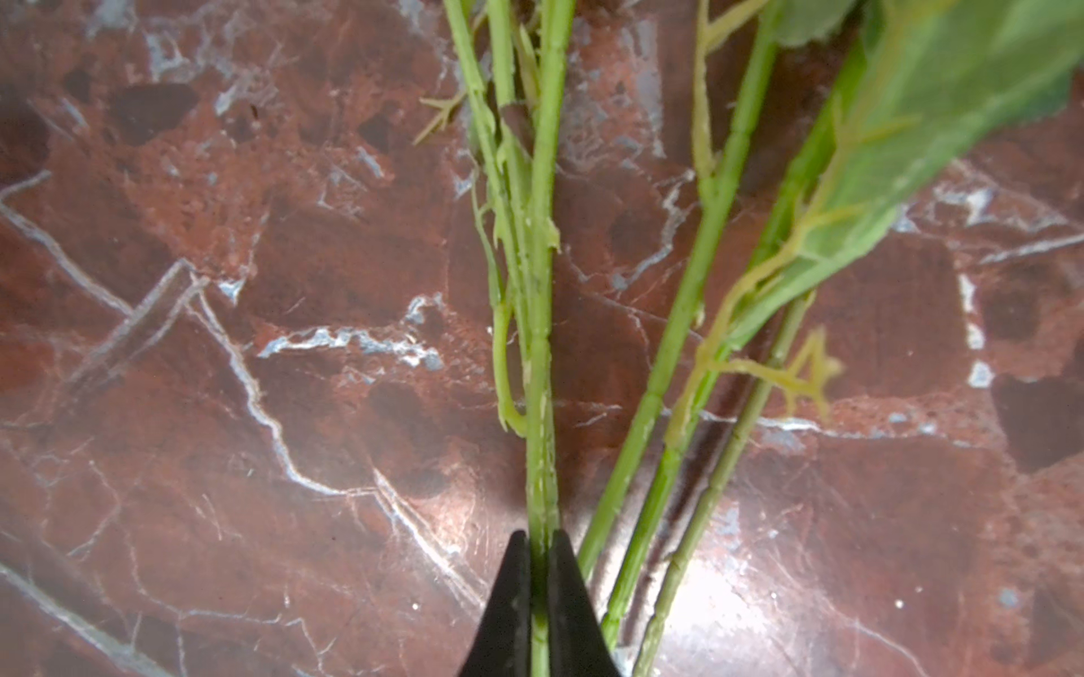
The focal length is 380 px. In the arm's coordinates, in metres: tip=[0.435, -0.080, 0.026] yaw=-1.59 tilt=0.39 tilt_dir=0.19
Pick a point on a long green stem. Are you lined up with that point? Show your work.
Long green stem: pixel (758, 71)
Going straight down, the gripper lands at: (541, 517)
Error right in the image ≈ 0.053 m
Error up in the image ≈ 0.111 m
Image right, in the arm's axes = (cos(yaw), sin(yaw)) = (cos(-1.59), sin(-1.59)) = (-0.019, -1.000)
Image up, in the arm's axes = (-sin(yaw), cos(yaw)) = (1.000, -0.019)
Move = error right × image right + error up × image up = 0.053 × (-0.019, -1.000) + 0.111 × (1.000, -0.019) = (0.110, -0.055) m
Target = tip + move = (0.435, -0.080) + (0.110, -0.055) = (0.545, -0.135) m
Distance to move = √(0.110² + (-0.055)²) = 0.123 m
Lined up (within 0.02 m)? 0.123 ≥ 0.02, so no
